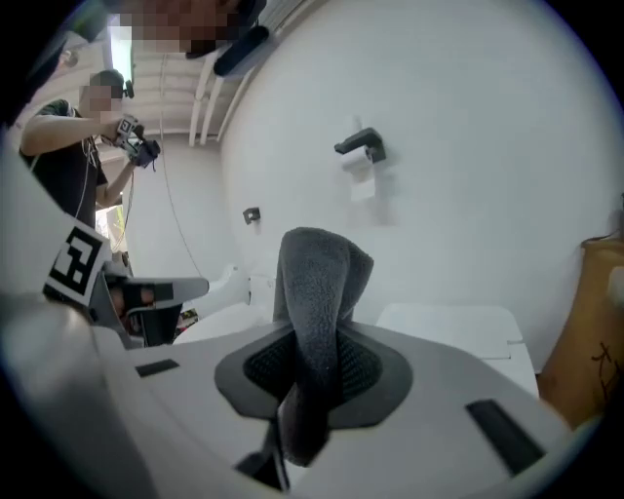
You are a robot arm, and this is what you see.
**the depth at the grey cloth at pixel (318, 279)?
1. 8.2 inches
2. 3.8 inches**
2

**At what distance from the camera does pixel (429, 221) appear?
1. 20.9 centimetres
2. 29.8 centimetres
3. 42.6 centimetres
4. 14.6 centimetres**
3

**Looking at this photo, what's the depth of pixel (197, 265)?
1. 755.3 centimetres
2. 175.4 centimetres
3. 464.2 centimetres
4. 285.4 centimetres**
2

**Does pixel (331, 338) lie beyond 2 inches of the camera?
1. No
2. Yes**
2

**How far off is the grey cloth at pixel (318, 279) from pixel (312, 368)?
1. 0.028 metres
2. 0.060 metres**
2

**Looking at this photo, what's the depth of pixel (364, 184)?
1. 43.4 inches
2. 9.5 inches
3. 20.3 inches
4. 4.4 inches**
3

